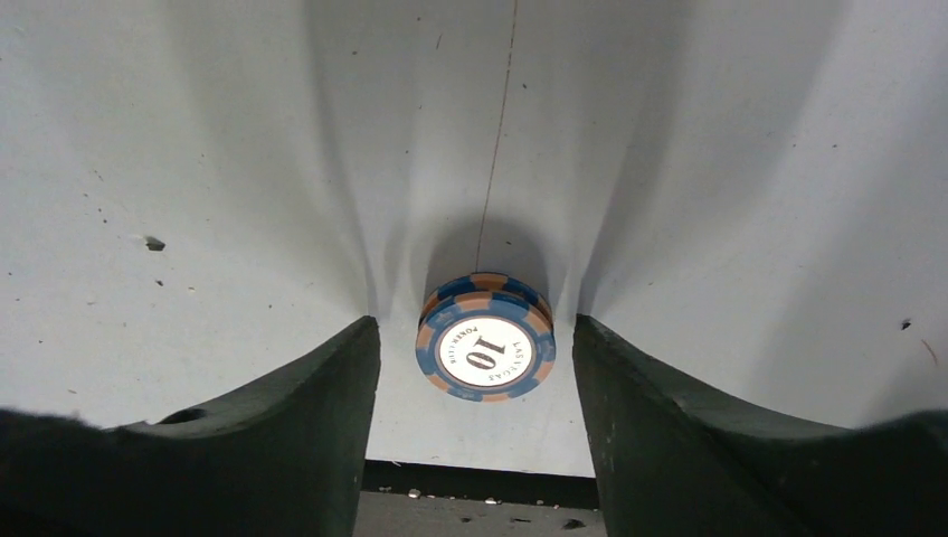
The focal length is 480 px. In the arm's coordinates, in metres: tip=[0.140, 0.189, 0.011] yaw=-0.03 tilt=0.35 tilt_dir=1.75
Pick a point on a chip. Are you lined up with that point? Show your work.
Chip: at (485, 346)
Spot straight below the gripper: (476, 326)
Gap right in the image ~ 0.004 m
Gap up in the image ~ 0.004 m
Image right, in the arm's axes = (cos(yaw), sin(yaw)) = (cos(-0.03), sin(-0.03)) = (1.000, -0.030)
Image up, in the arm's axes = (-sin(yaw), cos(yaw)) = (0.030, 1.000)
Move = gap right * image right + gap up * image up = 0.004 * (1.000, -0.030) + 0.004 * (0.030, 1.000) = (0.004, 0.004) m
Goal = tip + move = (0.140, 0.189) + (0.004, 0.004) = (0.144, 0.193) m
Length of the move = sqrt(0.004**2 + 0.004**2) = 0.006 m
Lined up (within 0.02 m)? 0.006 < 0.02, so yes
